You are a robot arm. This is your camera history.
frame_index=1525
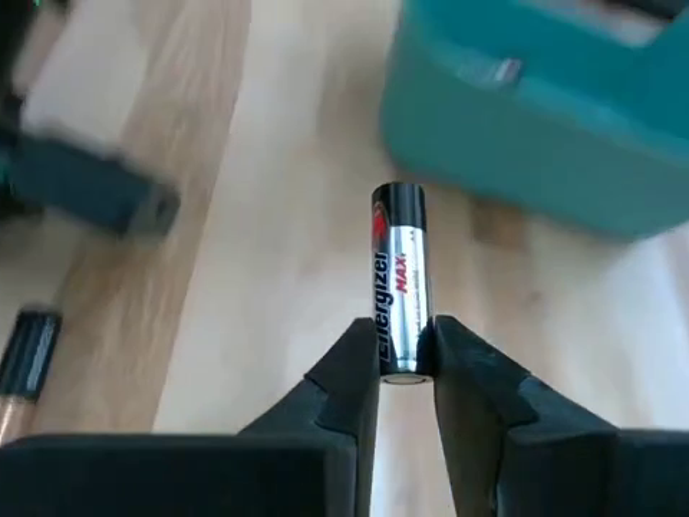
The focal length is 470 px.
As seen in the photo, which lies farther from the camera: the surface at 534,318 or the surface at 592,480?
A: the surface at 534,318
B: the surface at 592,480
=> A: the surface at 534,318
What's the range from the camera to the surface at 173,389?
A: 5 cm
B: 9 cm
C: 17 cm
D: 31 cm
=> C: 17 cm
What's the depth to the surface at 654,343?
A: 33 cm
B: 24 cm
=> B: 24 cm
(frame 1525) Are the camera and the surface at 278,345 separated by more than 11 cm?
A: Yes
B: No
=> A: Yes
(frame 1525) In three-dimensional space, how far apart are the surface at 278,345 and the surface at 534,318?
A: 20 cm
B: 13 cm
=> B: 13 cm
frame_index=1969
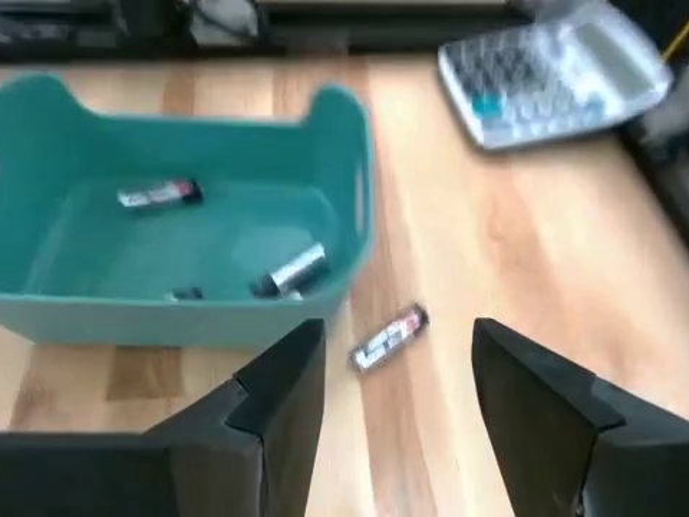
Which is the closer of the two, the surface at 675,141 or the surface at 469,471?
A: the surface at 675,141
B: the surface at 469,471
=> B: the surface at 469,471
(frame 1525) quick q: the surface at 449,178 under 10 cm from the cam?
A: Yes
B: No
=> B: No
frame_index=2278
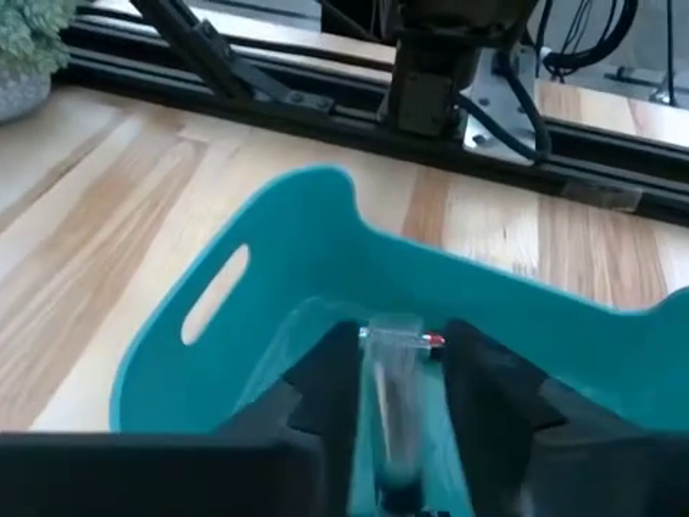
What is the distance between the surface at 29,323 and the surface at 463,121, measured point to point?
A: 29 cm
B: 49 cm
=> A: 29 cm
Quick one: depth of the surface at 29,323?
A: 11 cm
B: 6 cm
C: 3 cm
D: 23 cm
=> D: 23 cm
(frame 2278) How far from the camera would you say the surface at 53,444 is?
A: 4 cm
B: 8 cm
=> A: 4 cm
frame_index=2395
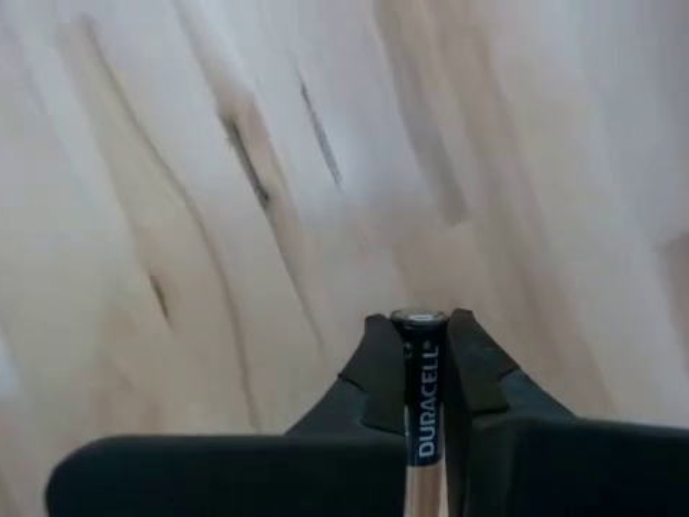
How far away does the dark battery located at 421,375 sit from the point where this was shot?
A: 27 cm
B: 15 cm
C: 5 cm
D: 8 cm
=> D: 8 cm
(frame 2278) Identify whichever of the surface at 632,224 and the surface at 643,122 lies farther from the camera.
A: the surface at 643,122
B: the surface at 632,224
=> A: the surface at 643,122
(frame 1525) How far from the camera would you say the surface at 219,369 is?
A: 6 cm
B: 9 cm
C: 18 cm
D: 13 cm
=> C: 18 cm
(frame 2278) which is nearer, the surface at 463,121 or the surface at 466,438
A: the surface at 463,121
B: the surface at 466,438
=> B: the surface at 466,438
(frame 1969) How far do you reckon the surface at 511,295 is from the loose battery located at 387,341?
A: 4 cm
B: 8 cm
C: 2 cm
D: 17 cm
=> B: 8 cm
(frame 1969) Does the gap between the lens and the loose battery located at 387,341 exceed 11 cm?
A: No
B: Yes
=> B: Yes
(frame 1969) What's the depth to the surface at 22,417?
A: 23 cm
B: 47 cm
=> A: 23 cm
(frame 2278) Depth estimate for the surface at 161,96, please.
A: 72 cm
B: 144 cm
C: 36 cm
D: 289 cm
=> C: 36 cm
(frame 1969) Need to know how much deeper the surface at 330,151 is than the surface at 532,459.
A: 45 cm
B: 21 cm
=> B: 21 cm
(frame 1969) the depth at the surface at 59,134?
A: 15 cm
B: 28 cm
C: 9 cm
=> B: 28 cm
